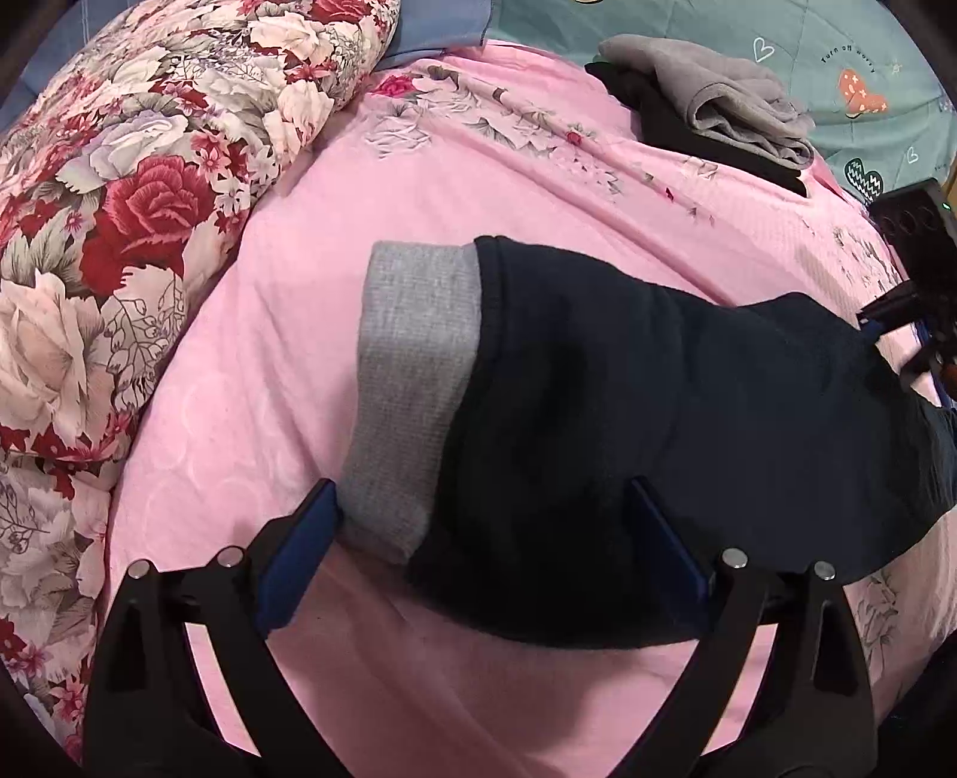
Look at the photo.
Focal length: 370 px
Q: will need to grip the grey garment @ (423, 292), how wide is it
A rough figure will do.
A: 1 in.
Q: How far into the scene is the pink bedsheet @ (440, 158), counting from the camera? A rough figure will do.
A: 9 in.
